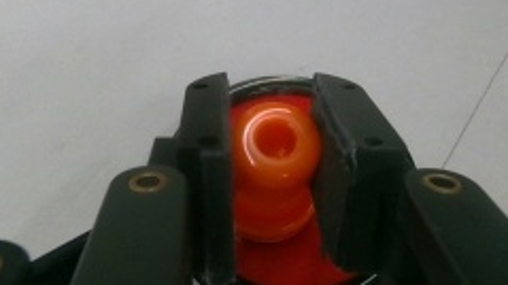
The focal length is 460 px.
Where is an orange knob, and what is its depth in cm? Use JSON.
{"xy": [277, 145], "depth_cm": 10.2}
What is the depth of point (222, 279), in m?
0.085
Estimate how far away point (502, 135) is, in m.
0.143
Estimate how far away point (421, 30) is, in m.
0.160
